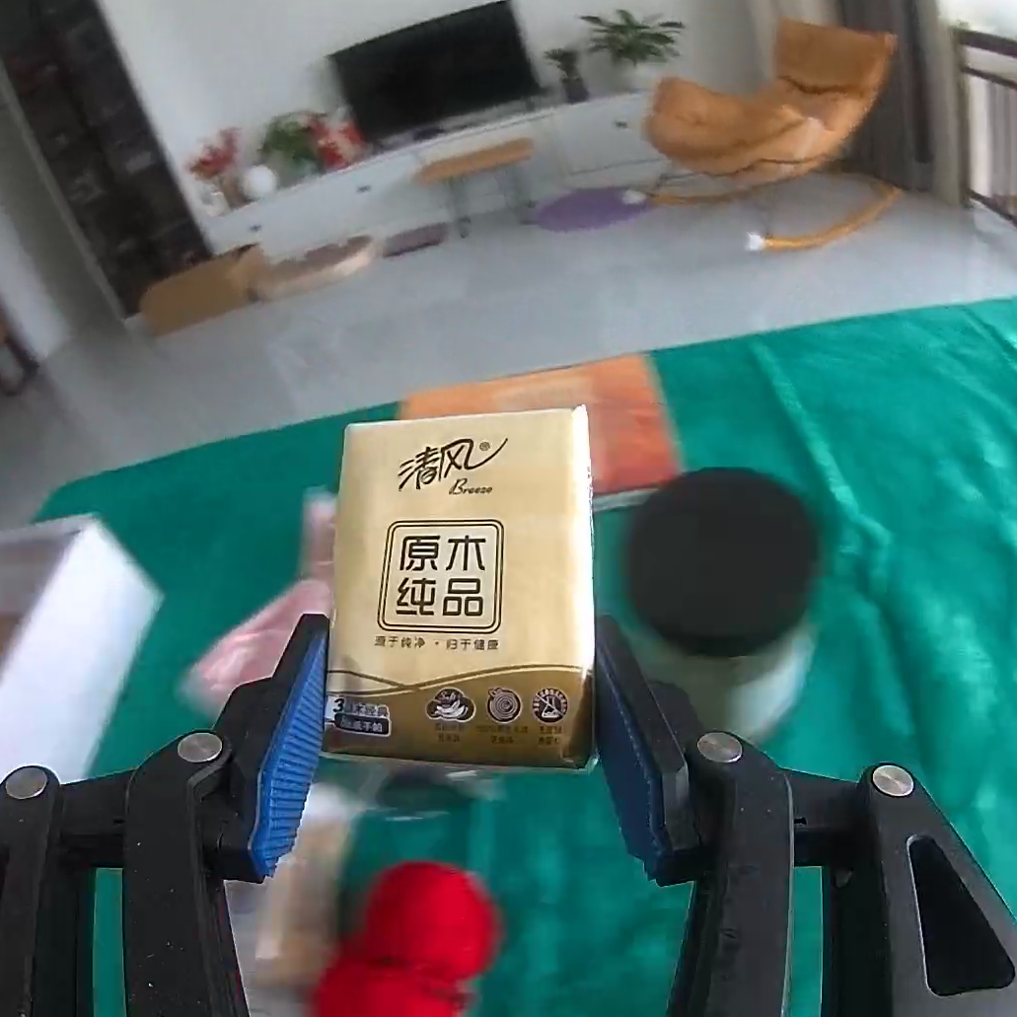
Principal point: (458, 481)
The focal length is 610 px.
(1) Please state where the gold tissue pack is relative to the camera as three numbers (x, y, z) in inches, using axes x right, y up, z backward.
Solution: (0.1, -0.4, -4.4)
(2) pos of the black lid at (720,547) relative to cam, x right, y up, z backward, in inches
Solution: (3.9, -1.1, -8.2)
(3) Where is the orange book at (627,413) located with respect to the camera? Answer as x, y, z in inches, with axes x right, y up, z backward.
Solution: (4.9, 1.7, -16.7)
